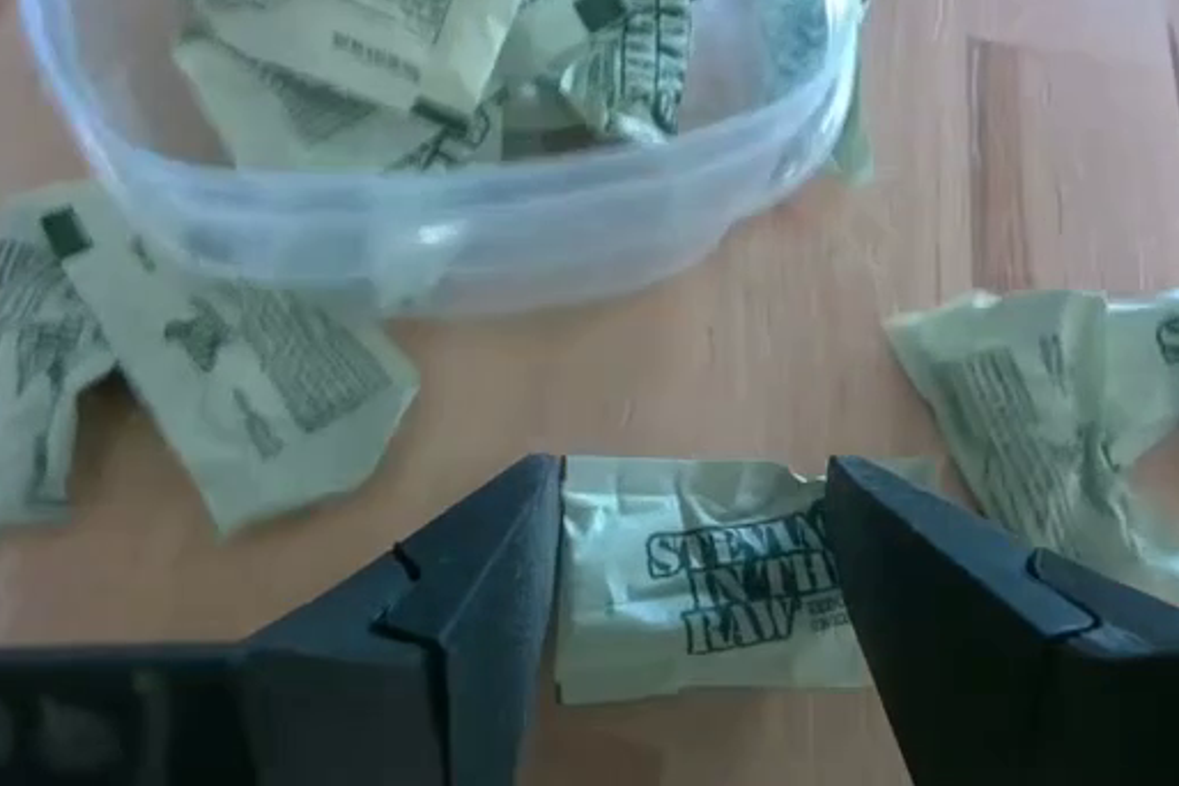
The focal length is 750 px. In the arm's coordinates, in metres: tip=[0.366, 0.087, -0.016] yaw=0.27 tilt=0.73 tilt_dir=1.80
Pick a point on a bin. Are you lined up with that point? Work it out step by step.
Bin: pixel (447, 198)
Going straight down, the gripper lands at: (707, 500)
Gap right in the image ~ -0.031 m
Gap up in the image ~ 0.021 m
Image right, in the arm's axes = (cos(yaw), sin(yaw)) = (cos(0.27), sin(0.27)) = (0.964, 0.267)
Image up, in the arm's axes = (-sin(yaw), cos(yaw)) = (-0.267, 0.964)
Move = gap right * image right + gap up * image up = -0.031 * (0.964, 0.267) + 0.021 * (-0.267, 0.964) = (-0.035, 0.012) m
Goal = tip + move = (0.366, 0.087) + (-0.035, 0.012) = (0.331, 0.099) m
Length of the move = sqrt((-0.035)**2 + 0.012**2) = 0.037 m
Lined up (within 0.02 m)? 0.037 >= 0.02, so no
